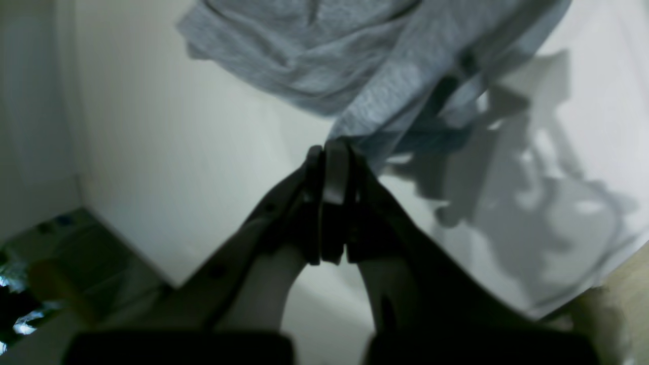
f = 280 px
For this image, determine the depth of pixel (474, 186). Answer in millimeters. Number only.
256
quick q: pixel (479, 180) farther from cam than pixel (646, 71)?
yes
What's the distance between pixel (493, 101) and pixel (468, 101)? Answer in millimeters. Number only.
20
